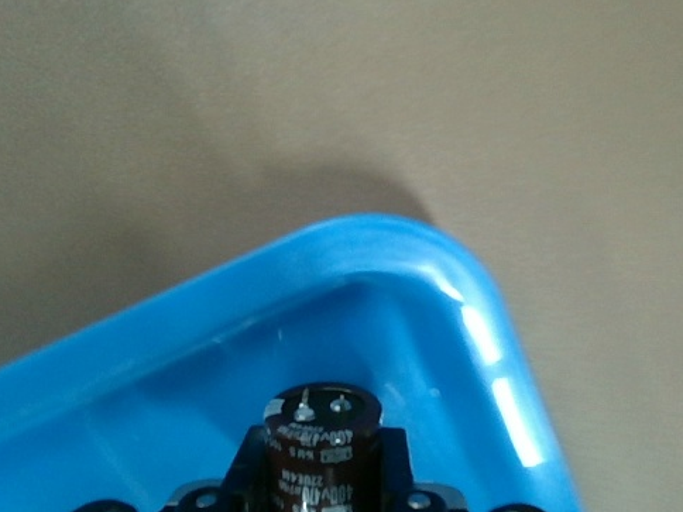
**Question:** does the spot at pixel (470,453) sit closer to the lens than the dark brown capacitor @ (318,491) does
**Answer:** no

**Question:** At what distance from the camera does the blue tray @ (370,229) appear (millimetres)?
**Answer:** Somewhere near 125 millimetres.

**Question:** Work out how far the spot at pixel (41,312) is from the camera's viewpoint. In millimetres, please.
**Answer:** About 159 millimetres.

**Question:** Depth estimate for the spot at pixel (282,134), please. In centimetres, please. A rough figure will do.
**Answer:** 15 centimetres.

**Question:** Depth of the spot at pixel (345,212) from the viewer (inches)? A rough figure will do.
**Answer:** I'd estimate 6 inches.

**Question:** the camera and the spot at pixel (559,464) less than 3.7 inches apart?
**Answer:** no

